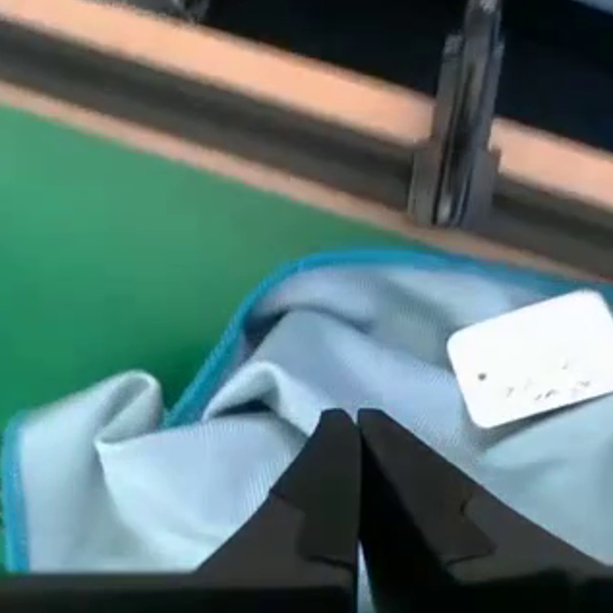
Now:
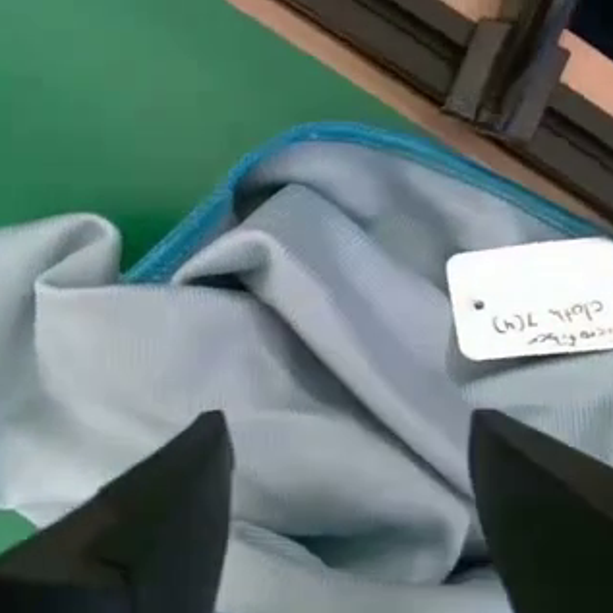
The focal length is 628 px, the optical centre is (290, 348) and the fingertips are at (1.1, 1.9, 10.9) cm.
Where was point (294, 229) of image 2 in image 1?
[299, 349]
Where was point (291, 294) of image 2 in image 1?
[300, 410]
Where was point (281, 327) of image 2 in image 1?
[300, 437]
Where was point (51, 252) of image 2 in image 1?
[105, 412]
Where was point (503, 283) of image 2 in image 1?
[500, 351]
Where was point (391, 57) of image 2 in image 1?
[354, 185]
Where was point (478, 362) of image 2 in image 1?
[490, 429]
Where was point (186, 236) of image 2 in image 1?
[209, 377]
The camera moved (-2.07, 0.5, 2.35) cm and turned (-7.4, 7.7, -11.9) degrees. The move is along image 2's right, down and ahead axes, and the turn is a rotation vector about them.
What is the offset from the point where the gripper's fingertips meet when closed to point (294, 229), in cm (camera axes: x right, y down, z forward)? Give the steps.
Match in image 1: (299, 349)
Lens distortion: small
Without the rotation = (299, 349) rotated by (7.4, -7.7, 11.9) degrees = (223, 261)
Parallax in x = 223 - 294 = -71 px
Pixels from centre = 223 - 290 = -67 px
Depth = (focal length · move right - pixels from centre · move ahead) / parallax = (628 · (-2.07) - (-67) · 2.35) / (-71) = (-1299.96 - (-157.45)) / (-71) = -1142.51 / (-71) = 16.1 cm
Right of the camera = (x - centre x) · depth / focal length = (294 - 290) · 16.1 / 628 = 0.1 cm
Down from the camera = (y - centre y) · depth / focal length = (229 - 348) · 16.1 / 628 = -3.1 cm
Offset = (right, down, depth) - fingertips = (0.1, -3.1, 16.1) - (1.1, 1.9, 10.9) = (-1.0, -5.0, 5.2) cm
Would the fingertips close on that exact spot? no
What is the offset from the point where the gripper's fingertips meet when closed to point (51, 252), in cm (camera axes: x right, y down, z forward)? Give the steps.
Match in image 1: (105, 412)
Lens distortion: small
Without the rotation = (105, 412) rotated by (7.4, -7.7, 11.9) degrees = (8, 282)
Parallax in x = 8 - 51 = -43 px
Pixels from centre = 8 - 290 = -282 px
Depth = (focal length · move right - pixels from centre · move ahead) / parallax = (628 · (-2.07) - (-282) · 2.35) / (-43) = (-1299.96 - (-662.7)) / (-43) = -637.26 / (-43) = 14.8 cm
Right of the camera = (x - centre x) · depth / focal length = (51 - 290) · 14.8 / 628 = -5.6 cm
Down from the camera = (y - centre y) · depth / focal length = (252 - 348) · 14.8 / 628 = -2.3 cm
Offset = (right, down, depth) - fingertips = (-5.6, -2.3, 14.8) - (1.1, 1.9, 10.9) = (-6.7, -4.2, 3.9) cm
Would the fingertips close on that exact spot? no
